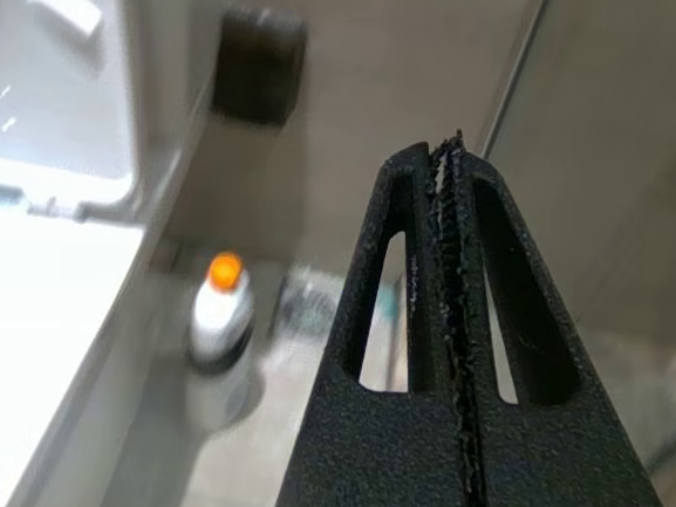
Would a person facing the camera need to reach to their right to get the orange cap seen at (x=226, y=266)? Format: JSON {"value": "yes"}
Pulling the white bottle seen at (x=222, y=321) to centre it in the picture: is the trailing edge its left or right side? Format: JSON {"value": "left"}
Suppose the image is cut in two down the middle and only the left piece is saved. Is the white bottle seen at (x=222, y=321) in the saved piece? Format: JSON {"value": "yes"}
